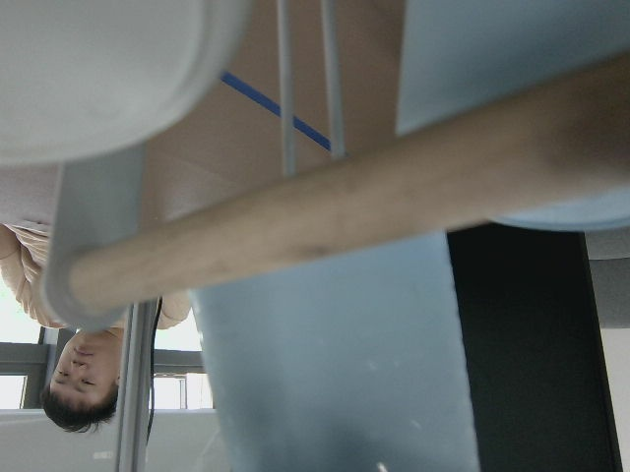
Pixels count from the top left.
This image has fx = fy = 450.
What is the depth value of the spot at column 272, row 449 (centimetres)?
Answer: It's about 10.2 centimetres away.
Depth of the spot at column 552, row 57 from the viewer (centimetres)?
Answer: About 9.1 centimetres from the camera.
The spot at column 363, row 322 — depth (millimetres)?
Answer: The spot at column 363, row 322 sits about 99 millimetres away.
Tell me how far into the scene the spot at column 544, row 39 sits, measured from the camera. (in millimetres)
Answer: The camera is 91 millimetres from the spot at column 544, row 39.
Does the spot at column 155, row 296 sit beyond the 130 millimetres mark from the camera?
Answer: no
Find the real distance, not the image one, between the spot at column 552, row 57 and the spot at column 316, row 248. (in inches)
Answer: It's about 2.6 inches.
